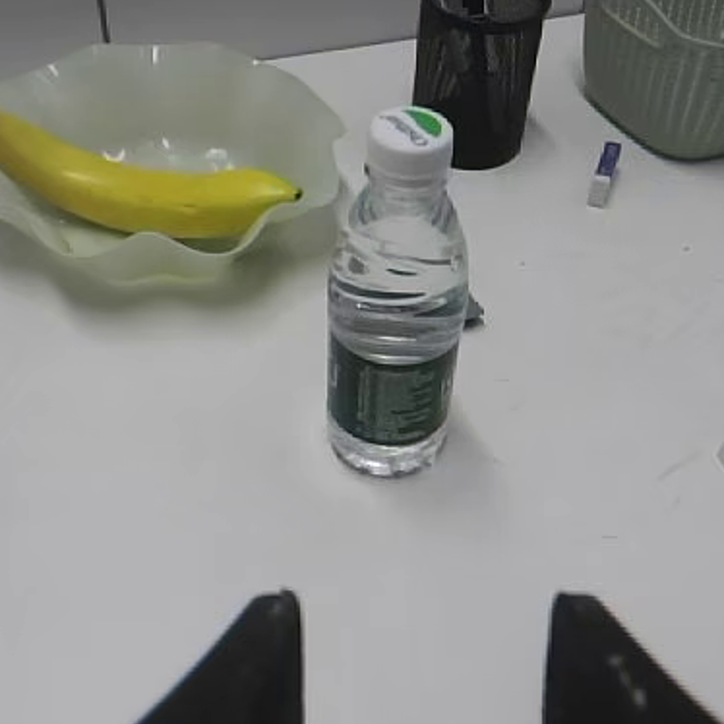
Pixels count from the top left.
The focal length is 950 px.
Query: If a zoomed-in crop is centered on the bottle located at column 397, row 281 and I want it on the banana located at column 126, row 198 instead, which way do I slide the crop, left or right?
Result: left
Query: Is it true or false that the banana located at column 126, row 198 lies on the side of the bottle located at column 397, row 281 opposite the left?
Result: false
